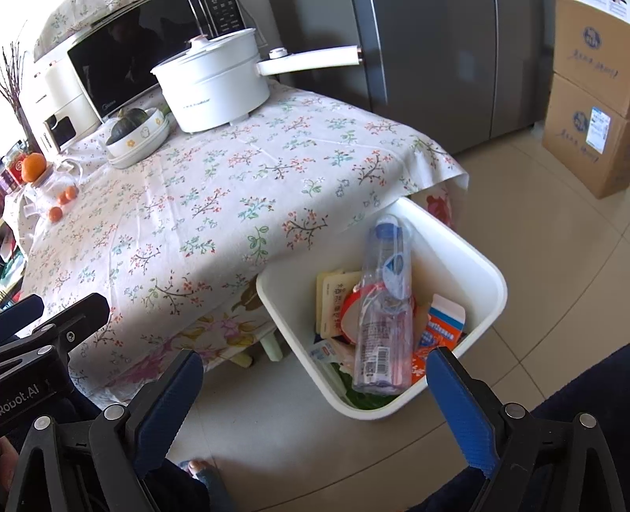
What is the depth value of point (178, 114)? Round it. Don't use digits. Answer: forty-seven centimetres
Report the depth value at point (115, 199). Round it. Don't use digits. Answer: forty-three centimetres
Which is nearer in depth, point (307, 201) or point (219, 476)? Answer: point (307, 201)
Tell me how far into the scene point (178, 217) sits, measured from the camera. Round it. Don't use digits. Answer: thirty-four centimetres
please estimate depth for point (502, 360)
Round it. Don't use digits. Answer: forty-two centimetres
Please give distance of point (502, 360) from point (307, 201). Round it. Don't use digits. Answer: forty-six centimetres
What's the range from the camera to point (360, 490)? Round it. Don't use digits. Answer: thirty-seven centimetres
